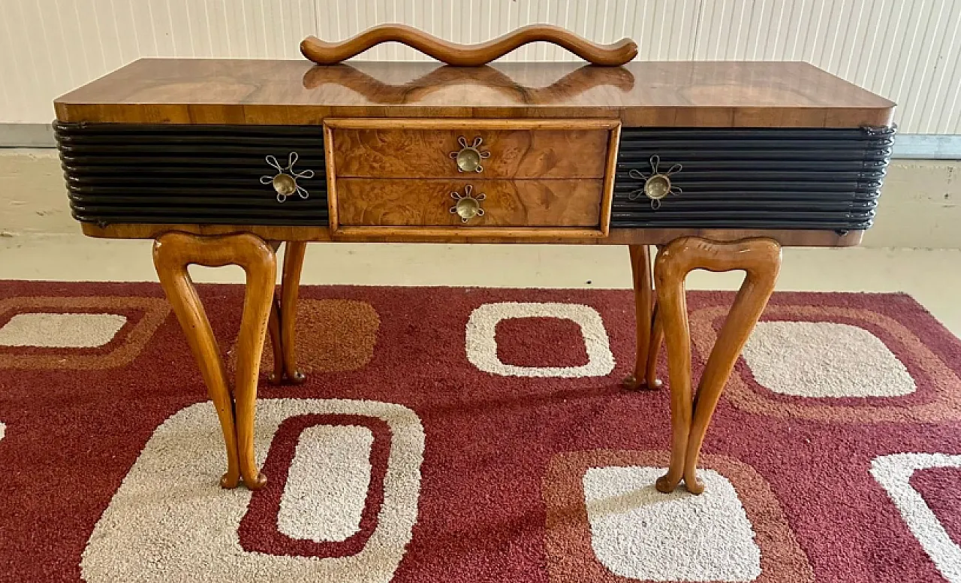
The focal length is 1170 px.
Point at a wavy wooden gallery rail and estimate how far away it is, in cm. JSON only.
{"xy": [471, 50], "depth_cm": 238.0}
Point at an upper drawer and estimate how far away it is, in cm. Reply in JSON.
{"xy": [469, 148], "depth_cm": 204.9}
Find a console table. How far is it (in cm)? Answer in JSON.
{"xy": [476, 185], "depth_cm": 209.3}
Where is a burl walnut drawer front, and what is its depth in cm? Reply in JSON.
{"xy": [471, 177], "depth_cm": 208.4}
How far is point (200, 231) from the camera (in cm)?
214.2
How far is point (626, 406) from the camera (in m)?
2.701
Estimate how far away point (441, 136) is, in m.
2.055
